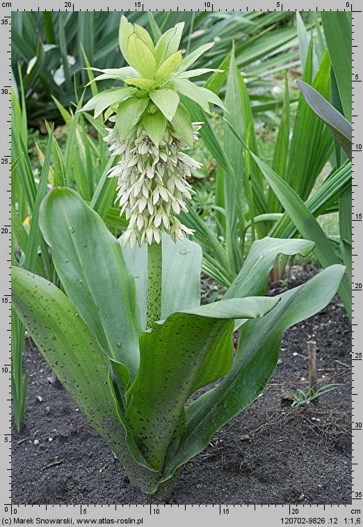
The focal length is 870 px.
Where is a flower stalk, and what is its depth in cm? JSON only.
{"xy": [154, 283], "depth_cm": 61.6}
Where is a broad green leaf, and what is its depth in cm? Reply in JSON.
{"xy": [74, 362], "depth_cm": 63.3}
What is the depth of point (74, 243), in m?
0.636
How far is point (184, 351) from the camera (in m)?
0.575
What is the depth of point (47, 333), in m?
0.631
